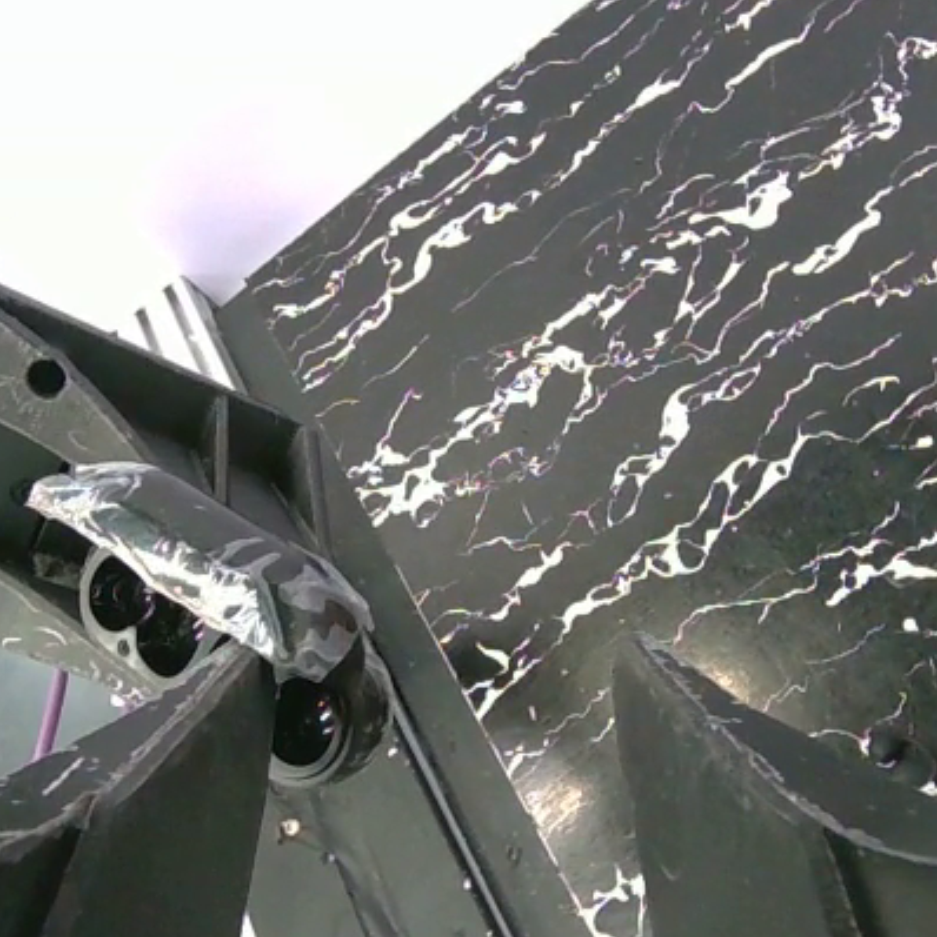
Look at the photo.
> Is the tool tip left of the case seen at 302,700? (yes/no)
No.
